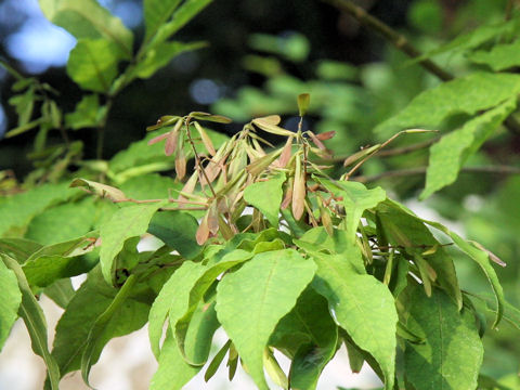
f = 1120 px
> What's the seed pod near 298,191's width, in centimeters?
0.6cm
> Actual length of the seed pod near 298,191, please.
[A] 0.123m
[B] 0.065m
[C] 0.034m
[C]
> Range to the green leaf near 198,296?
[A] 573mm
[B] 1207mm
[A]
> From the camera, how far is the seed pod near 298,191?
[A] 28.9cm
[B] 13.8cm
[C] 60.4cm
[C]
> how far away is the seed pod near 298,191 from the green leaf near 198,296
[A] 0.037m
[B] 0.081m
[B]
